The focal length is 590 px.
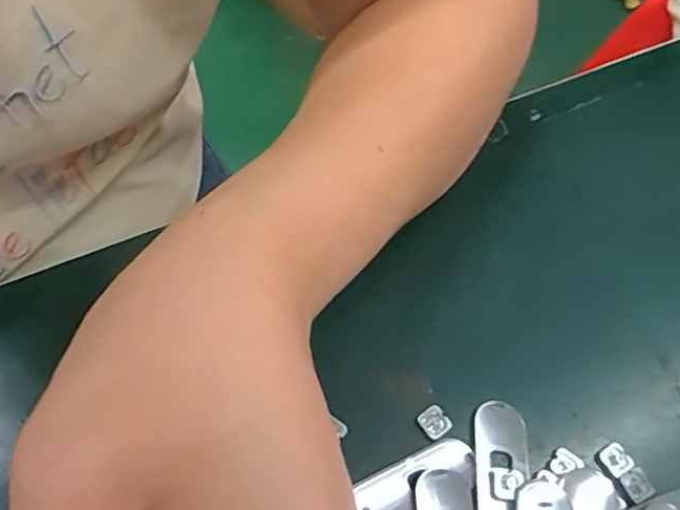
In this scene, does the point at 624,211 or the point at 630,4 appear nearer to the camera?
the point at 624,211

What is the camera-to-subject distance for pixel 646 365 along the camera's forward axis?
0.793 ft

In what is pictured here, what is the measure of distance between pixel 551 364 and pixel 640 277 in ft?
0.202

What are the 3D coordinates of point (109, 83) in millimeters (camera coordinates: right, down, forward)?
(-91, -67, 224)

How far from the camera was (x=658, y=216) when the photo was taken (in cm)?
27.9

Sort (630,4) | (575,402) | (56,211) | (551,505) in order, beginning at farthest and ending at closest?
(630,4), (56,211), (575,402), (551,505)

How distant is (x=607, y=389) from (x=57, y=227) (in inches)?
10.14

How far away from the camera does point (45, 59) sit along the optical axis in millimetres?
199

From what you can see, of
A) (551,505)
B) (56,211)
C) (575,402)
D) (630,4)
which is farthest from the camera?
(630,4)

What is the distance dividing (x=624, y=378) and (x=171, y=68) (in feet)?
0.732

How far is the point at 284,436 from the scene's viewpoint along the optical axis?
0.343 ft

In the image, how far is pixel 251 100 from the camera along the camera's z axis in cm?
63.2

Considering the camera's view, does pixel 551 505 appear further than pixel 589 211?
No

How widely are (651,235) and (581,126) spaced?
0.063 metres

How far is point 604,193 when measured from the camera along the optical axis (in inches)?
11.16

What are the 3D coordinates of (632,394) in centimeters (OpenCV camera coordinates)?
(11.2, 5.4, 23.6)

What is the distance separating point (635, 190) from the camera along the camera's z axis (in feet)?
0.932

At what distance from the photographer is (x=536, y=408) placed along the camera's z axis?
22.8cm

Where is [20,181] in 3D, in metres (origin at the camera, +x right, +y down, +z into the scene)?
(-0.149, -0.035, 0.264)

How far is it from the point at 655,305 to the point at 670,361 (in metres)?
0.026

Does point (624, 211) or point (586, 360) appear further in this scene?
point (624, 211)

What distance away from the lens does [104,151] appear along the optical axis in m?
0.286

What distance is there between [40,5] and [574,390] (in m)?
0.239
